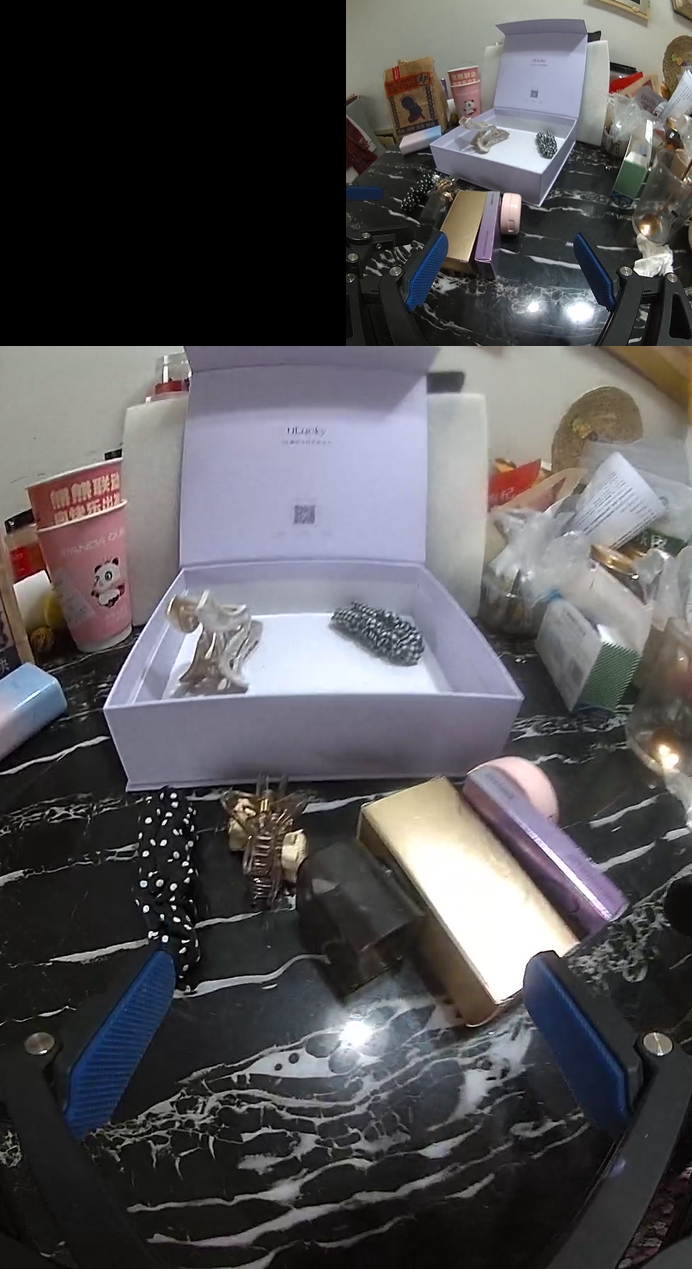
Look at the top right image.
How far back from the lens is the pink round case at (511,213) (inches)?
7.7 in
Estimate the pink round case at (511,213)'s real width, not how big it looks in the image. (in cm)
2.2 cm
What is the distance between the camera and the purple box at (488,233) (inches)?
6.7 in
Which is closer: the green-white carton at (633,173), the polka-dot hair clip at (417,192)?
the green-white carton
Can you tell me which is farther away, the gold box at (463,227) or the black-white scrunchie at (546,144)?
the black-white scrunchie
